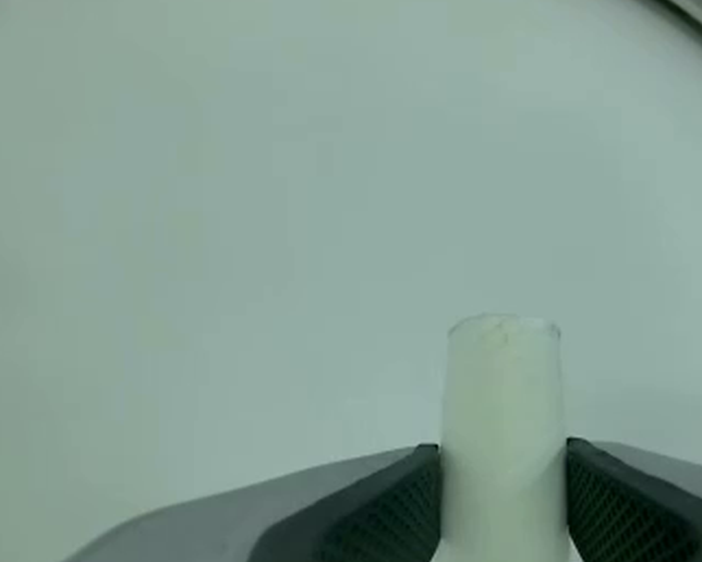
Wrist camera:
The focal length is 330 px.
> Could you estimate how far the spot at <471, 90> is from the camera?
Its depth is about 359mm.
> Could you estimate how far the spot at <415, 201> is from the camera?
Its depth is about 298mm.
> Could you estimate how far the spot at <696, 421> is from the camera?
Its depth is about 200mm.
> Could you estimate how far the spot at <620, 157> is from the camera?
Its depth is about 329mm.
> Could you estimate how far the spot at <286, 149> is from the camera?
Its depth is about 322mm.
> Could you estimate how far the spot at <295, 170> is from the camera?
Its depth is about 312mm.
> Distance of the spot at <482, 297> from the lens?
Maybe 261mm.
> Calculate the distance from the spot at <471, 90> to the spot at <482, 297>.
Roughly 275mm.
